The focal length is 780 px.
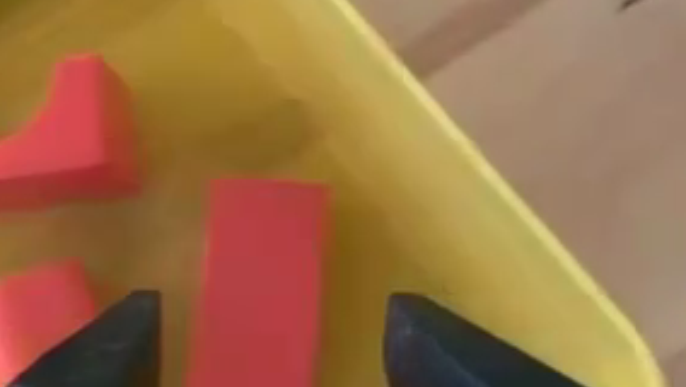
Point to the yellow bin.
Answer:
(501, 274)

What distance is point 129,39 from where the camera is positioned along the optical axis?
213 millimetres

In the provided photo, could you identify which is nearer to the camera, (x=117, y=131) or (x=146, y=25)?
(x=117, y=131)

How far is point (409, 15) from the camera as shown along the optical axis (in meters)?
0.215

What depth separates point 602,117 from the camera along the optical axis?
20.8 centimetres

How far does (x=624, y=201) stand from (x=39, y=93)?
15.5 centimetres

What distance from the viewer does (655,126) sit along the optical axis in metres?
0.207

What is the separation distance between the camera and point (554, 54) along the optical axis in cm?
21.2

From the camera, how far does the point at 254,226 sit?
0.606 feet

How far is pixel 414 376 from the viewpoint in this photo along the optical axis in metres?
0.098

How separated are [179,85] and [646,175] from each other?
0.394ft

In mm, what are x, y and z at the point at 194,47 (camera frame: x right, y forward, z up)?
(-41, 212, 40)

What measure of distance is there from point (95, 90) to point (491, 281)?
10.3 centimetres

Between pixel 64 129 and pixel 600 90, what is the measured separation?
0.439 ft

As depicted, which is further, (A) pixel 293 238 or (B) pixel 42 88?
(B) pixel 42 88

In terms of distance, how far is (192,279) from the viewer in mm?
198

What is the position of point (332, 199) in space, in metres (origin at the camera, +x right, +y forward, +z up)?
(-0.004, 0.203, -0.002)
